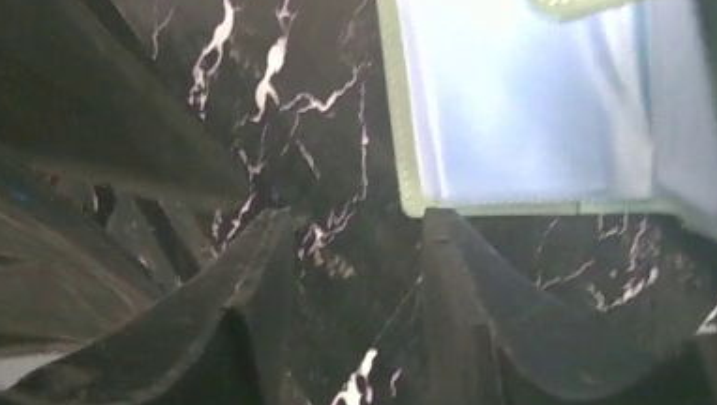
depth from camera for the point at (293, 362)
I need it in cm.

About 30.2 cm.

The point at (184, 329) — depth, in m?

About 0.090 m.

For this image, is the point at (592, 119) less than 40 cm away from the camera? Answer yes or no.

Yes.

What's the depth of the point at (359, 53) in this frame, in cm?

About 25.1 cm.

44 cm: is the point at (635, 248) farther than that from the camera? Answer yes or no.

No.

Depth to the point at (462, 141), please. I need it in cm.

About 22.1 cm.

